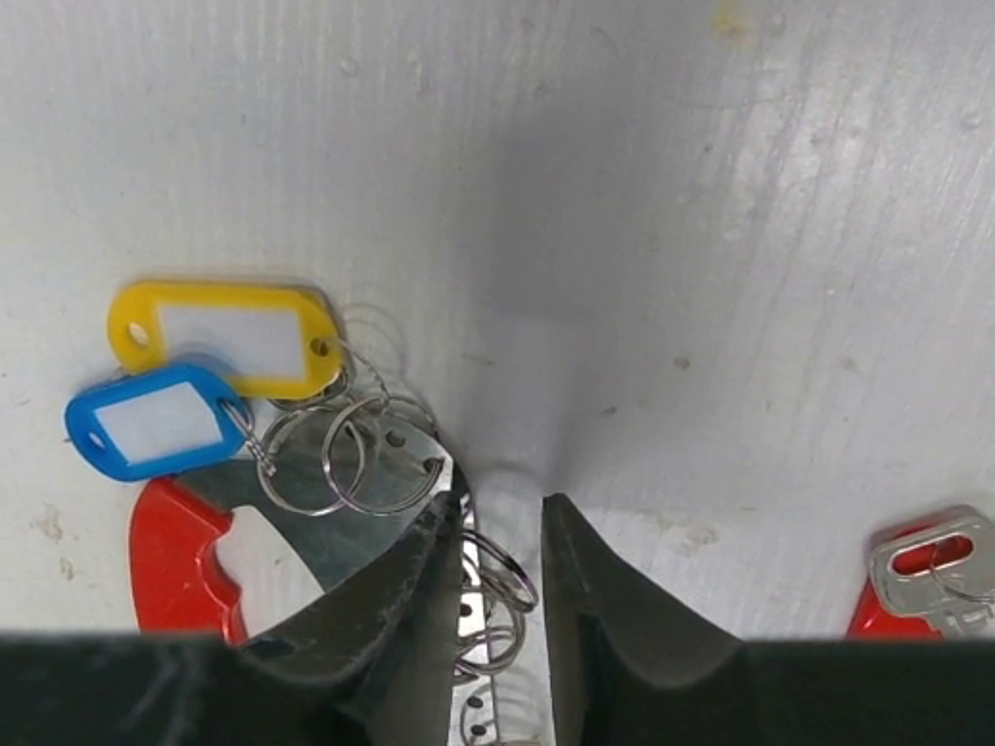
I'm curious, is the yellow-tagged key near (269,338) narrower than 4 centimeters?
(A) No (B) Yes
(B) Yes
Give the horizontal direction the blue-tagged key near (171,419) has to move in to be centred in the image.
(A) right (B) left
(A) right
